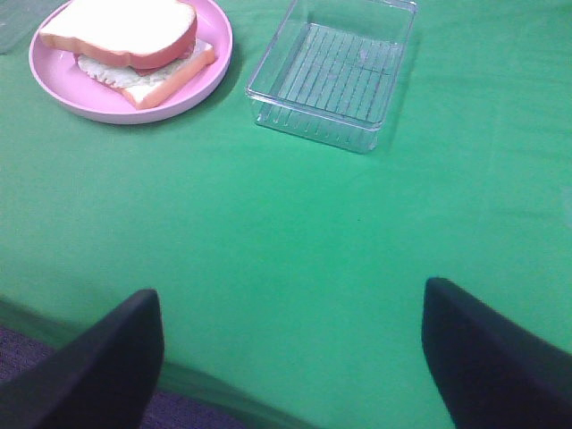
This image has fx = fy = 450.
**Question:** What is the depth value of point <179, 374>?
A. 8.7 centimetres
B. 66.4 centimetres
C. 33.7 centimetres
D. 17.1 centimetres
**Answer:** C

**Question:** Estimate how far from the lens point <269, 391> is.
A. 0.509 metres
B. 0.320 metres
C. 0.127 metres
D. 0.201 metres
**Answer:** B

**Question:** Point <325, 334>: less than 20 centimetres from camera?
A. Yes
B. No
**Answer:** B

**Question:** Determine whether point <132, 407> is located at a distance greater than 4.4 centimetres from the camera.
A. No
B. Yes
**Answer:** B

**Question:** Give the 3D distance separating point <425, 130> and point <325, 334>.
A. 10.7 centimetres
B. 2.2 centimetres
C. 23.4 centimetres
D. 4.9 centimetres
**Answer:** C

